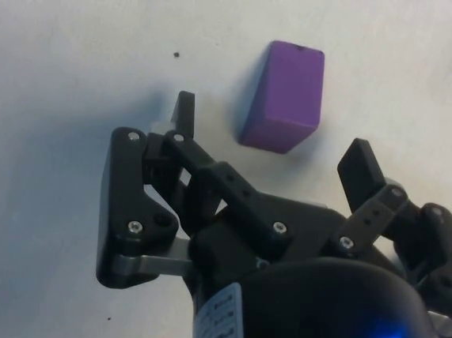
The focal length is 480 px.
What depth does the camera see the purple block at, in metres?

0.229 m.

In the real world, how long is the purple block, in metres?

0.056 m.

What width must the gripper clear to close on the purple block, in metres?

0.032 m.

